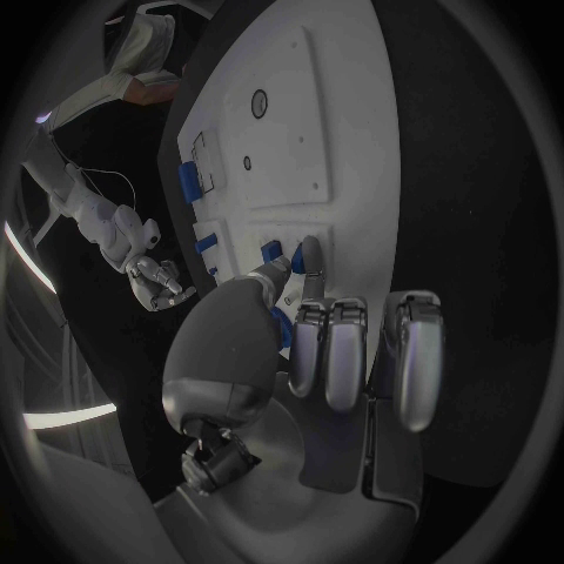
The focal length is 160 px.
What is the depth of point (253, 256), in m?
0.20
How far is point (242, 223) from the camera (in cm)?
20.2
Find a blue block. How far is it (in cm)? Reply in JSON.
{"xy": [187, 170], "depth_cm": 22.1}
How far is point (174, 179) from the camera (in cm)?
36.8
